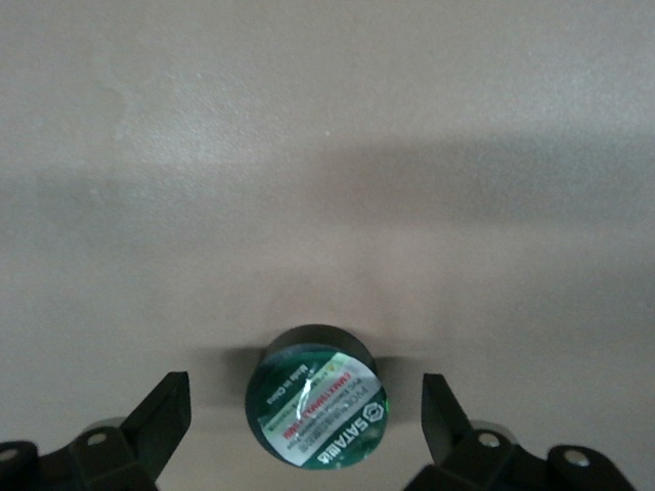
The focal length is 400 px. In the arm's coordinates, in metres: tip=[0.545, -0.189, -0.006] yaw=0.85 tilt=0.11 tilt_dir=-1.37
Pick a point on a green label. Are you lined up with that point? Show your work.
Green label: at (319, 411)
Going straight down, the gripper lands at: (305, 399)
Offset right in the picture: about 0.008 m
Offset up in the picture: about 0.006 m, after correcting for the viewing angle (in raw pixels, the point is below the landing spot)
Picture right, in the arm's axes = (cos(yaw), sin(yaw)) = (cos(0.85), sin(0.85)) = (0.660, 0.751)
Picture up, in the arm's axes = (-sin(yaw), cos(yaw)) = (-0.751, 0.660)
Move = offset right * picture right + offset up * picture up = 0.008 * (0.660, 0.751) + 0.006 * (-0.751, 0.660) = (0.001, 0.010) m
Goal = tip + move = (0.545, -0.189) + (0.001, 0.010) = (0.546, -0.179) m
Length of the move = sqrt(0.001^2 + 0.010^2) = 0.010 m
Lined up (within 0.02 m)? 0.010 < 0.02, so yes
